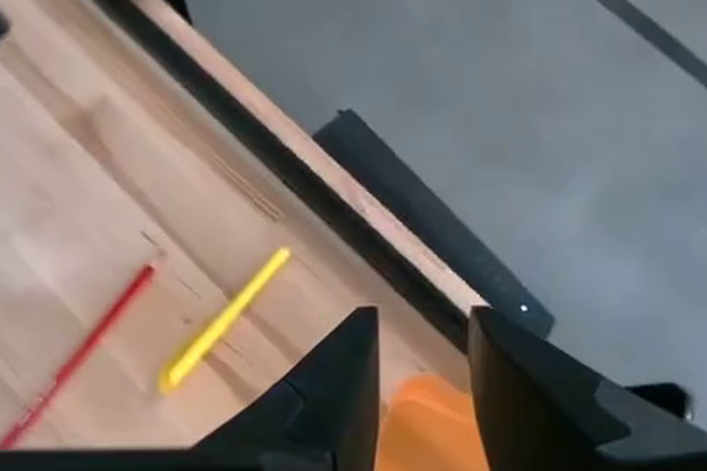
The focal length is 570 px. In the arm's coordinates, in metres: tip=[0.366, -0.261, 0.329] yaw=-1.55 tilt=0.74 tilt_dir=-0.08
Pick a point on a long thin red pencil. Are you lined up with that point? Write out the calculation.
Long thin red pencil: at (23, 424)
Where the gripper would land if lowered straight down: (350, 423)
Error right in the image ~ -0.229 m
Error up in the image ~ -0.003 m
Image right, in the arm's axes = (cos(yaw), sin(yaw)) = (cos(-1.55), sin(-1.55)) = (0.021, -1.000)
Image up, in the arm's axes = (-sin(yaw), cos(yaw)) = (1.000, 0.021)
Move = error right * image right + error up * image up = -0.229 * (0.021, -1.000) + (-0.003) * (1.000, 0.021) = (-0.008, 0.229) m
Target = tip + move = (0.366, -0.261) + (-0.008, 0.229) = (0.358, -0.032) m
Length of the move = sqrt((-0.008)**2 + 0.229**2) = 0.229 m
Lined up (within 0.02 m)? 0.229 >= 0.02, so no
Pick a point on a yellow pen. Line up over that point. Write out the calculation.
Yellow pen: at (184, 362)
Where the gripper would land if lowered straight down: (350, 423)
Error right in the image ~ -0.123 m
Error up in the image ~ 0.042 m
Image right, in the arm's axes = (cos(yaw), sin(yaw)) = (cos(-1.55), sin(-1.55)) = (0.021, -1.000)
Image up, in the arm's axes = (-sin(yaw), cos(yaw)) = (1.000, 0.021)
Move = error right * image right + error up * image up = -0.123 * (0.021, -1.000) + 0.042 * (1.000, 0.021) = (0.039, 0.124) m
Target = tip + move = (0.366, -0.261) + (0.039, 0.124) = (0.405, -0.137) m
Length of the move = sqrt(0.039**2 + 0.124**2) = 0.130 m
Lined up before the move (within 0.02 m)? 0.130 >= 0.02, so no
